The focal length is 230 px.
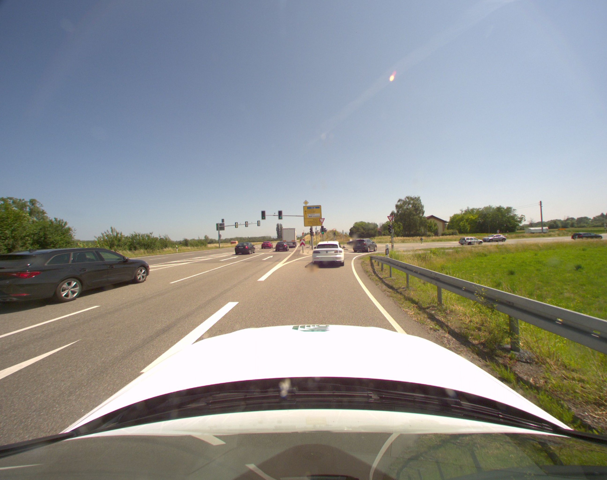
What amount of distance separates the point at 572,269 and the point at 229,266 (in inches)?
1030

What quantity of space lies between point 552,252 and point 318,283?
123ft

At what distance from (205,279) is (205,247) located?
43.9 meters

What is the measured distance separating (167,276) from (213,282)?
11.3 feet

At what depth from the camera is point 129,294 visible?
6.96 metres

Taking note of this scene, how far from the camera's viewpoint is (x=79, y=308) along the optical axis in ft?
18.1

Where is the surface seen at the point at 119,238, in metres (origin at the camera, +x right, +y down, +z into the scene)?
(-24.54, -0.02, 29.58)

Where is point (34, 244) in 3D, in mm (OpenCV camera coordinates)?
(-21973, 435, 18265)

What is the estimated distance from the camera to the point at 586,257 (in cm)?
2354

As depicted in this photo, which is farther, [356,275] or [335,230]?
[335,230]

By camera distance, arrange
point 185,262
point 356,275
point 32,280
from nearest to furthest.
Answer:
point 32,280, point 356,275, point 185,262

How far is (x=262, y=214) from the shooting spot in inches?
1316

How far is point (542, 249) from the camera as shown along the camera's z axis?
32.3m

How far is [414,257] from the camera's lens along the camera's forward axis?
2195 cm

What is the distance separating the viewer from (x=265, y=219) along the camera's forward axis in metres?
33.5

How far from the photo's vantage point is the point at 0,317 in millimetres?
4983

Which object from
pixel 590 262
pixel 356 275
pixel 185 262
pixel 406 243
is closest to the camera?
pixel 356 275

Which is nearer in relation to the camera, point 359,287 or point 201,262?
point 359,287

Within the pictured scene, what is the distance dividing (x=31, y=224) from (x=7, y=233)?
2778 mm

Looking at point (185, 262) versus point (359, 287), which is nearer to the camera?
point (359, 287)

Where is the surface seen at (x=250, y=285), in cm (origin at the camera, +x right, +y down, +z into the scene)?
(-197, 159, 778)

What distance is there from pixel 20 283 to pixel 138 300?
7.41 feet

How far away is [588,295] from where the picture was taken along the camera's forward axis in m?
11.2
